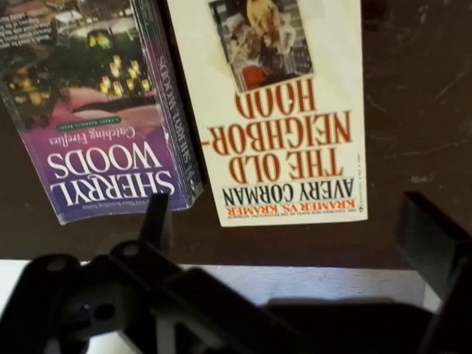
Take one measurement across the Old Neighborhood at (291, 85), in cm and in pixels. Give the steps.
True span ≈ 10.8 cm
Endpoints: (187, 90), (362, 83)
Span in the image = √((362 - 187)² + (90 - 83)²) = 175 px
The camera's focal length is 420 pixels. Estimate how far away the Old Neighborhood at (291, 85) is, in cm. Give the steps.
Depth = focal length × true span / span in the image = 420 × 10.8 / 175 = 25.9 cm
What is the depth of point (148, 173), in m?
0.299
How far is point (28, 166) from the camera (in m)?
0.357
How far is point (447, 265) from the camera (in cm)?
12.7
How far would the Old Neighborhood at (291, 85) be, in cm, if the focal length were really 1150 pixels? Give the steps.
Depth = focal length × true span / span in the image = 1150 × 10.8 / 175 = 71.0 cm
